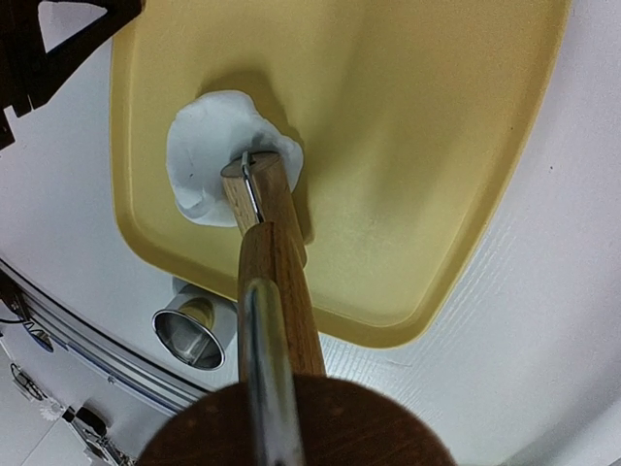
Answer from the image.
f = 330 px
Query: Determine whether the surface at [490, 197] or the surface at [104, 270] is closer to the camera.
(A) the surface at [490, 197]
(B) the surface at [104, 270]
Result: (A)
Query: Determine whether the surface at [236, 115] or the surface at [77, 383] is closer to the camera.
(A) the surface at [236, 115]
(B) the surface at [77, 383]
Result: (A)
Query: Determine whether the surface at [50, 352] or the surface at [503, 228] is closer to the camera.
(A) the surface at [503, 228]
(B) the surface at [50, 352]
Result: (A)
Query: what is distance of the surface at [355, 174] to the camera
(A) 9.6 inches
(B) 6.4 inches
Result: (B)
